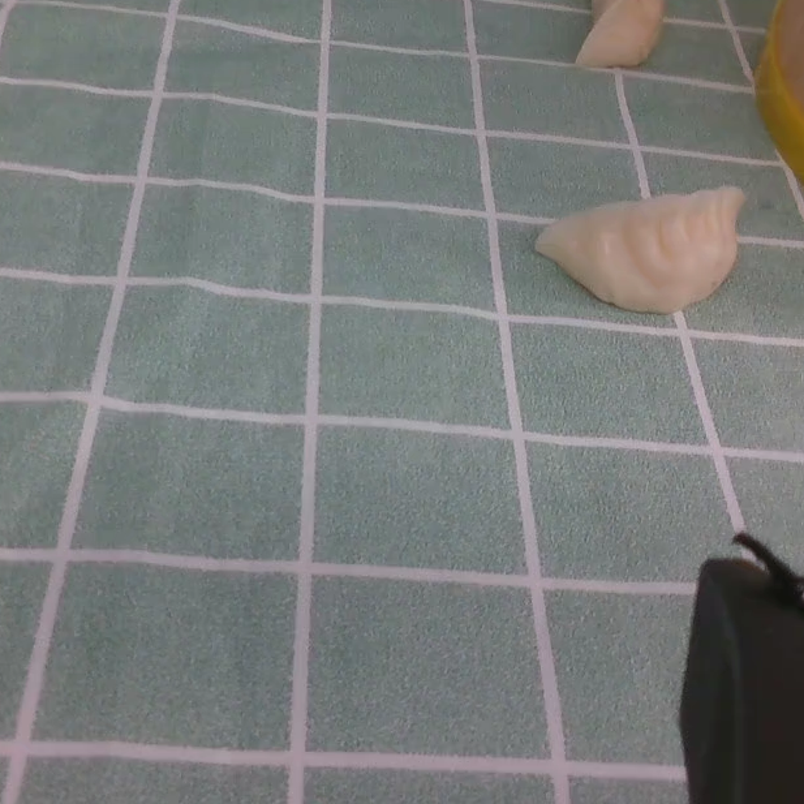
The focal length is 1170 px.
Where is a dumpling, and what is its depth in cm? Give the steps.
Location: (645, 252)
Opposite edges: (562, 269), (736, 244)
Apparent size = √((736 - 562)² + (269 - 244)²) = 176 px
Physical size ≈ 4.8 cm
Distance from the camera = focal length × physical size / apparent size = 1170 × 4.8 / 176 = 31.9 cm
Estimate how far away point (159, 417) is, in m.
0.263
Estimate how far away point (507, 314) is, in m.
0.304
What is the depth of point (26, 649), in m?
0.222
